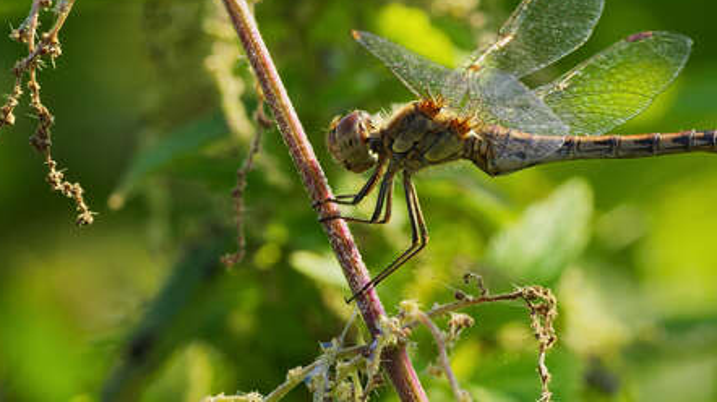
distance from the thin branch at 242,185 to the green leaf at 169,153 is roughly 3 cm
Of the green leaf at 169,153 and the thin branch at 242,185, the one nearer the lens is the thin branch.
